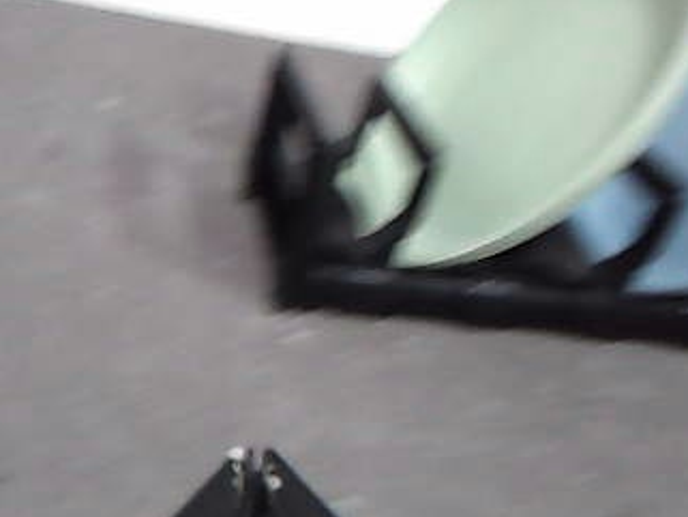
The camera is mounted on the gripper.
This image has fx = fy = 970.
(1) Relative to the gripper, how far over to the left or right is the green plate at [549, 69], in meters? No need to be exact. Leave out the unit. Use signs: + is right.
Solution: +0.14
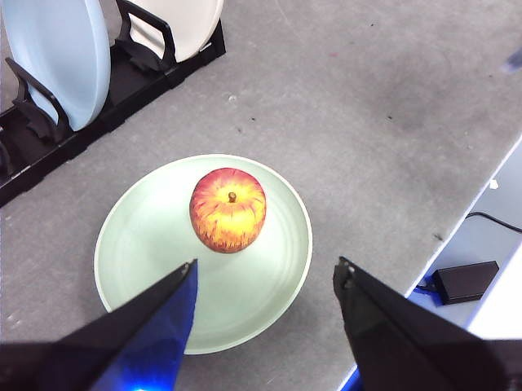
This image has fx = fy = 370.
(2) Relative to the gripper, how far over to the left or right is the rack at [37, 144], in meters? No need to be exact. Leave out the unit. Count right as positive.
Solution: -0.27
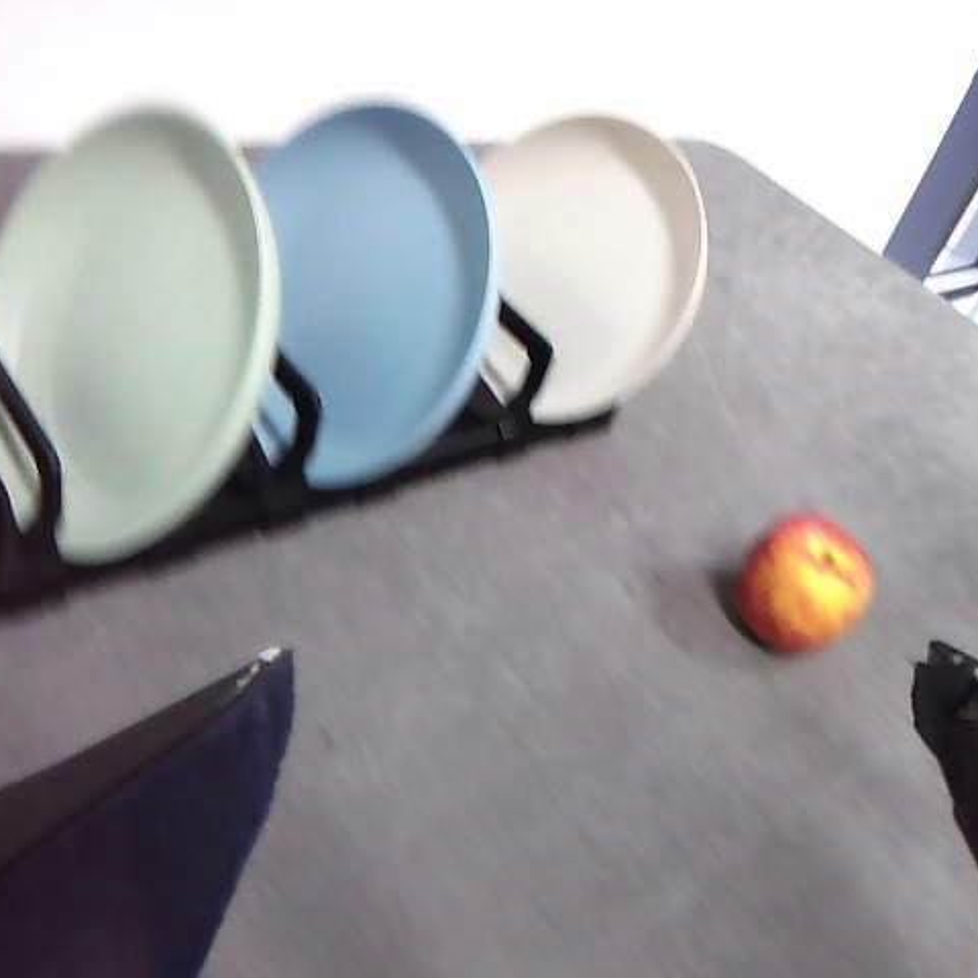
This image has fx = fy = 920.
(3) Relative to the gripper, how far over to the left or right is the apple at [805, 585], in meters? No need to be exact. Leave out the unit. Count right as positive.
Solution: +0.11
